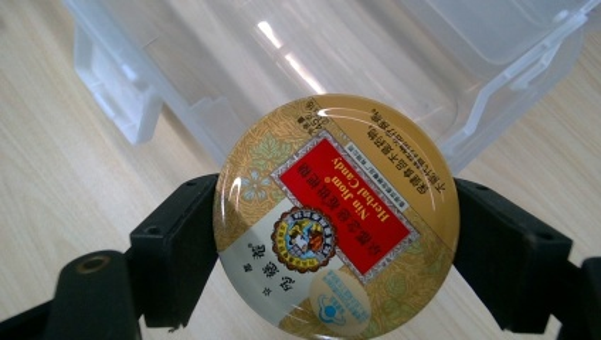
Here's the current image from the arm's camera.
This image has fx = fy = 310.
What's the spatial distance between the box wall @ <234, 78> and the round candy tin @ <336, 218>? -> approx. 20.3 centimeters
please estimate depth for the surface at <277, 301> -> approx. 8.1 centimeters
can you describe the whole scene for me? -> A black gripper is holding a round gold tin of Nin Jiom herbal candy, with a red label on its top. Behind it, a clear plastic container with clips sits on a light wood-look surface.
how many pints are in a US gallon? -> There are 8 US pints in a US gallon.
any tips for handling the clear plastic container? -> Grip it gently by its sturdier sides and avoid pulling on the clips, since thin plastic can flex or crack.
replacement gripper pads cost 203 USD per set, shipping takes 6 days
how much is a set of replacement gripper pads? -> A set of replacement gripper pads costs 203 USD.
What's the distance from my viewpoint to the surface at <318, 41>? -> approx. 26.2 centimeters
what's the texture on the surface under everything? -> It has a pale, light wood-grain pattern.
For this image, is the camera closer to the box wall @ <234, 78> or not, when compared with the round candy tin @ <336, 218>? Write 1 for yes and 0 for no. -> 0
